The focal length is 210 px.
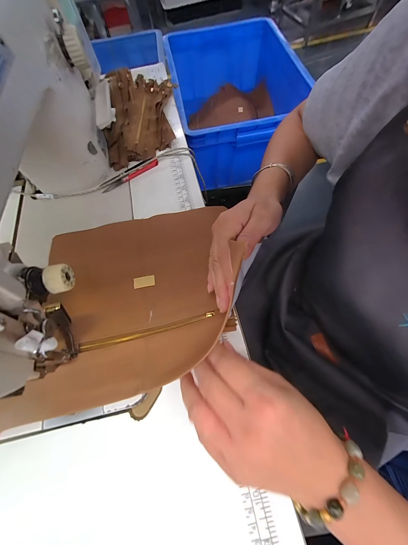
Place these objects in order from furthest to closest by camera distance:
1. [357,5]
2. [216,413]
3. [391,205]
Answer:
[357,5], [391,205], [216,413]

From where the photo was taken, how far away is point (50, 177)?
1.066 feet

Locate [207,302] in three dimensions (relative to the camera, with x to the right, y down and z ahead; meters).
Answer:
(0.005, 0.036, 0.258)

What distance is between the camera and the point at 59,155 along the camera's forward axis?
0.298 meters

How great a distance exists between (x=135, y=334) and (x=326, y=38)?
8.536 feet

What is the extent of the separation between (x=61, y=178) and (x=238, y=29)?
0.788 m

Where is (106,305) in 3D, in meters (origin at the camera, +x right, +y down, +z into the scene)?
(-0.124, 0.042, 0.273)

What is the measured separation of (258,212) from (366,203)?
104mm

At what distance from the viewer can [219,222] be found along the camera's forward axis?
235mm

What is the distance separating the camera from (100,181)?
358mm

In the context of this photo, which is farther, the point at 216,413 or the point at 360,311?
the point at 360,311

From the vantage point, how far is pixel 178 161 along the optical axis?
1.213 ft

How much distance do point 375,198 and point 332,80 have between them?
184mm

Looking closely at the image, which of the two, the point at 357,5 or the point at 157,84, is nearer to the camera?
the point at 157,84

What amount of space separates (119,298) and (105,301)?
1.7 cm

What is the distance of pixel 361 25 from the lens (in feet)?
5.407

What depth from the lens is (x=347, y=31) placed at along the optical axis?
166.9cm

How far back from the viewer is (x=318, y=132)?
0.299 metres

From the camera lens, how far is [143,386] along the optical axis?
0.206 m

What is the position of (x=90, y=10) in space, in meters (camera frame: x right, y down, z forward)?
(-0.857, -1.976, 1.620)

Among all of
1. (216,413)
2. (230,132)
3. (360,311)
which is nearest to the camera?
(216,413)

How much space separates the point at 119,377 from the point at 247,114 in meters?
0.894

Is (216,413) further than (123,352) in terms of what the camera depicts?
No
